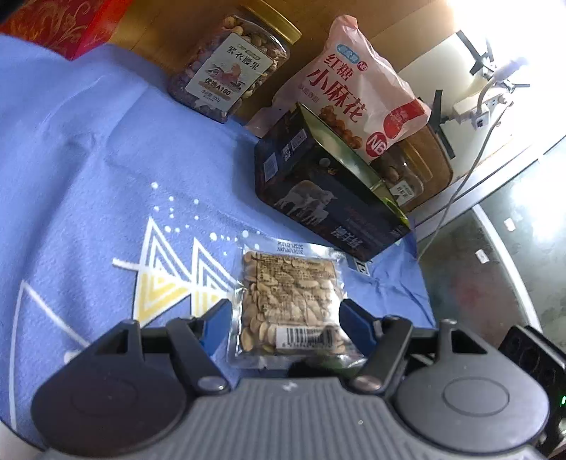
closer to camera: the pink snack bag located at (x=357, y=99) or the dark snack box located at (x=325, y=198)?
In the depth comparison of the pink snack bag located at (x=357, y=99) and the dark snack box located at (x=325, y=198), the closer one is the dark snack box.

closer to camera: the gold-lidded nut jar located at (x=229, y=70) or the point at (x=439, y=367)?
In the depth comparison of the gold-lidded nut jar located at (x=229, y=70) and the point at (x=439, y=367), the closer one is the point at (x=439, y=367).

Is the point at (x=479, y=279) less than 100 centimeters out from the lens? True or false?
true

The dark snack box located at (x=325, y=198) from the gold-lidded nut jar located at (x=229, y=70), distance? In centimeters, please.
As the crow flies, the dark snack box located at (x=325, y=198) to the gold-lidded nut jar located at (x=229, y=70) is 18.5 centimeters.

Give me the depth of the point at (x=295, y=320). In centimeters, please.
Relative to the camera, the point at (x=295, y=320) sits at a depth of 15.1 centimeters.

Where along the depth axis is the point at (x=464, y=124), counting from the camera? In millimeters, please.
From the lens, the point at (x=464, y=124) is about 474 millimeters away.

